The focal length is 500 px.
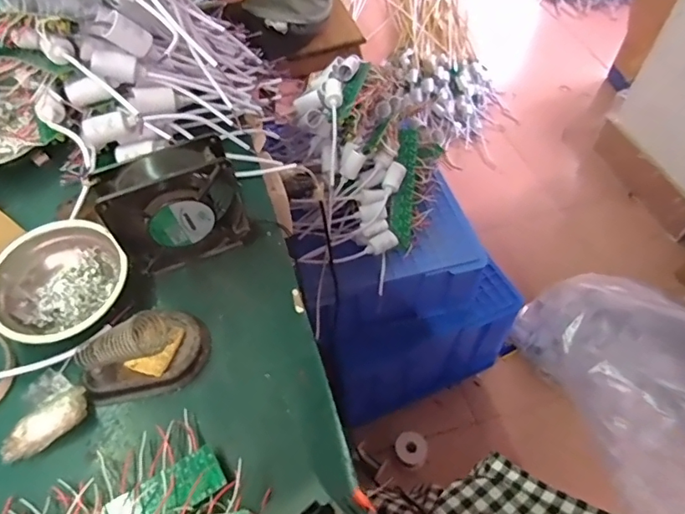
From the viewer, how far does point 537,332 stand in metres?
1.27

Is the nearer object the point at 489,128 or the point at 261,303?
the point at 261,303

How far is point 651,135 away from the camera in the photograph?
66.15 inches

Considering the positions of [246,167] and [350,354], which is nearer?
[246,167]

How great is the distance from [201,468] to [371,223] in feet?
1.80

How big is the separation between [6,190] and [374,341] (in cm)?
68.1

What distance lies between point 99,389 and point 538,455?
108.4 cm

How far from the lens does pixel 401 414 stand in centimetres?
122.4

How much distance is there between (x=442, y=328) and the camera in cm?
104.5

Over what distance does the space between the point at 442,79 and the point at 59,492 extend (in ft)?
6.29

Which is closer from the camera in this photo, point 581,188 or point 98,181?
point 98,181

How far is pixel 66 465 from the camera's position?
0.40 meters

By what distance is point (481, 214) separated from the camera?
1787 millimetres

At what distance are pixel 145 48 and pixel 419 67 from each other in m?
1.64

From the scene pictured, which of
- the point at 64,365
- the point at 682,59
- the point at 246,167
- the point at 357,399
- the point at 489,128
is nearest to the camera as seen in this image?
the point at 64,365

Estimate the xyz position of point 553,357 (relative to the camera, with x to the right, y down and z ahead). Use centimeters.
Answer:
(48.3, 23.2, 118.9)

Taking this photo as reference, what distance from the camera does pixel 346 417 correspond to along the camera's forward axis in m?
1.16

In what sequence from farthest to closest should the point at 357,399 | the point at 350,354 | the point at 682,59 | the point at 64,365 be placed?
the point at 682,59 > the point at 357,399 > the point at 350,354 > the point at 64,365

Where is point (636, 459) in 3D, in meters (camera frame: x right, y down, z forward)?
(0.470, 0.325, 0.837)

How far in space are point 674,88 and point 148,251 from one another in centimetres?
174.4

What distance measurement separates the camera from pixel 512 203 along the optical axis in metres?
1.77

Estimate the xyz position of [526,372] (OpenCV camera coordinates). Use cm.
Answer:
(46.6, 29.5, 131.0)

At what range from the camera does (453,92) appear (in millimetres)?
1957
